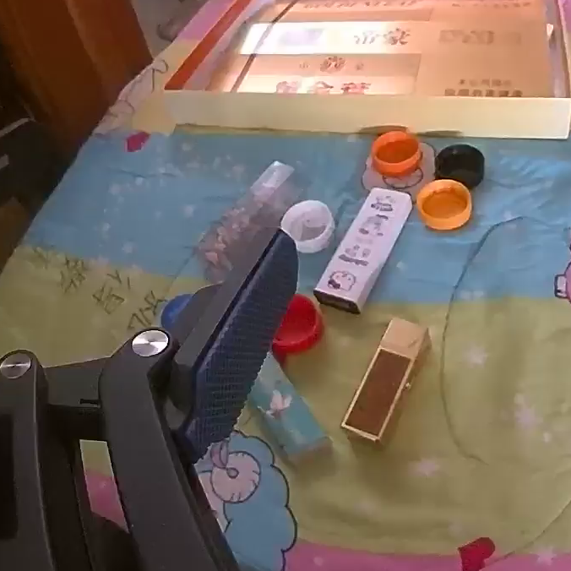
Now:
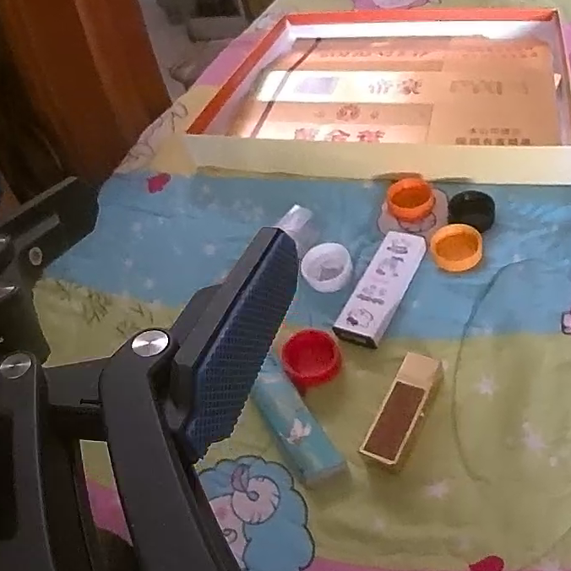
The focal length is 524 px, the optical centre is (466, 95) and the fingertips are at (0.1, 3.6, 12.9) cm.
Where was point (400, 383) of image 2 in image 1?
[384, 351]
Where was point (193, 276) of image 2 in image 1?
[172, 241]
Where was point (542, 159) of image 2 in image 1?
[535, 111]
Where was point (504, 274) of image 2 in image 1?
[495, 233]
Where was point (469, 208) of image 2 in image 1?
[457, 163]
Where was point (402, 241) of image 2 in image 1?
[387, 198]
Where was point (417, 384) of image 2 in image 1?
[402, 352]
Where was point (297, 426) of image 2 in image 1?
[277, 399]
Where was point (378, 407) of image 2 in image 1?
[361, 377]
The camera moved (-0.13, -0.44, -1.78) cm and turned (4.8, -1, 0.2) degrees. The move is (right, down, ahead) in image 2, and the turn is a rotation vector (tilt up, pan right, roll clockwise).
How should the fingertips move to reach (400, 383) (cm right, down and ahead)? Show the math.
Same point in image 1: (384, 351)
Lens distortion: too large to triangulate
Depth by eye ≈ 21.7 cm
Right of the camera ≈ -3.1 cm
Down from the camera ≈ 13.4 cm
From the fingertips = (right, down, depth) - fingertips = (-3.1, 13.4, 21.7) - (0.1, 3.6, 12.9) = (-3.2, 9.8, 8.8) cm
Between the fingers? no
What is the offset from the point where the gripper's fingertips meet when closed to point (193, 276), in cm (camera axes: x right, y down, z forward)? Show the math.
Same point in image 1: (172, 241)
Lens distortion: too large to triangulate
Depth by eye ≈ 28.9 cm
Right of the camera ≈ -17.6 cm
Down from the camera ≈ 11.6 cm
From the fingertips = (right, down, depth) - fingertips = (-17.6, 11.6, 28.9) - (0.1, 3.6, 12.9) = (-17.7, 8.0, 16.0) cm
Between the fingers? no
